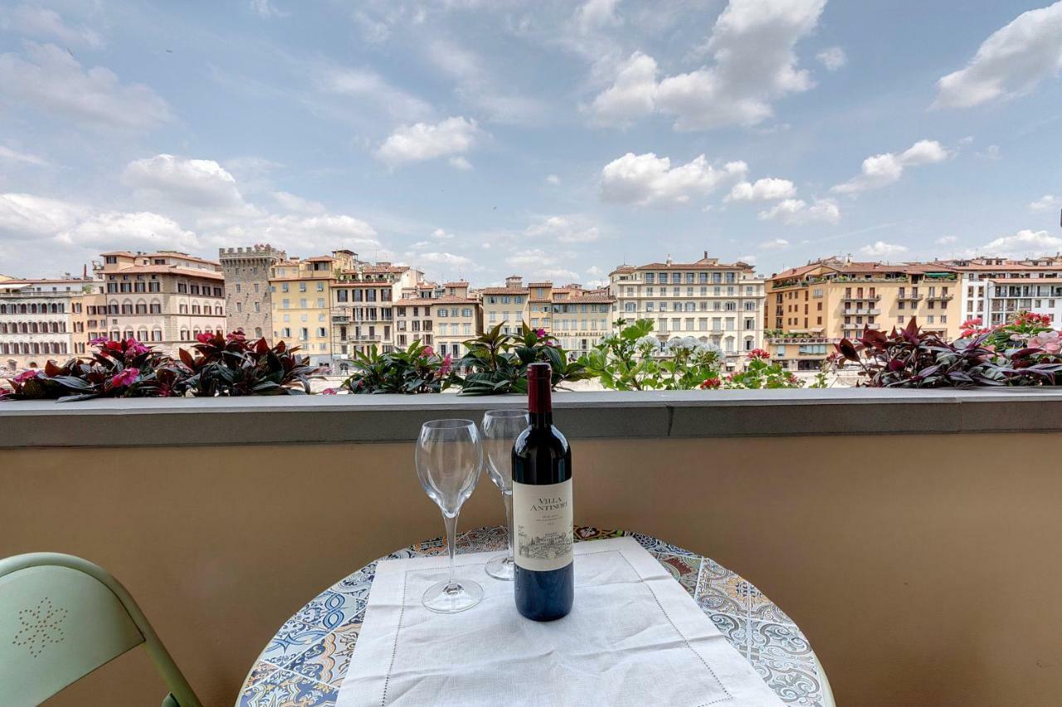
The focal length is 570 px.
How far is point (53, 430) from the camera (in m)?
1.061
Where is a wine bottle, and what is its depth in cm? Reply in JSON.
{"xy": [543, 508], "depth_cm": 63.6}
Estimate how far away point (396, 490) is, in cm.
109.6
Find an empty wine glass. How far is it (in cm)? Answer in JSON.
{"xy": [450, 491], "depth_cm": 73.1}
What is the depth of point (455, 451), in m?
0.720
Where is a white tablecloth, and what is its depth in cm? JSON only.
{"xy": [547, 658], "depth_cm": 61.0}
